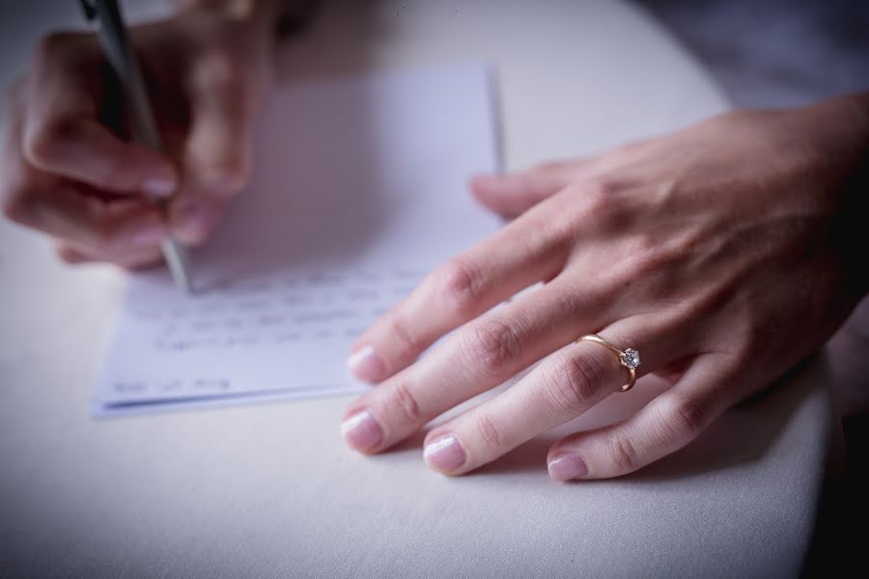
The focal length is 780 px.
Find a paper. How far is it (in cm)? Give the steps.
Location: (311, 242)
Endpoints: (97, 413), (488, 74)
Apparent span = √((488 − 97)² + (413 − 74)²) = 517 px
Physical span ≈ 18.3 cm
Depth = focal length × physical span / apparent span = 780 × 18.3 / 517 = 27.6 cm
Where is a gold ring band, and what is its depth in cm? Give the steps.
Location: (624, 357)
Endpoints: (586, 334), (635, 373)
Apparent span = √((635 − 586)² + (373 − 334)²) = 63 px
Physical span ≈ 1.7 cm
Depth = focal length × physical span / apparent span = 780 × 1.7 / 63 = 21.0 cm
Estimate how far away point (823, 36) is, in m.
0.360
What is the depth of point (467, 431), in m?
0.213
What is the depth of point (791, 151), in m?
0.242
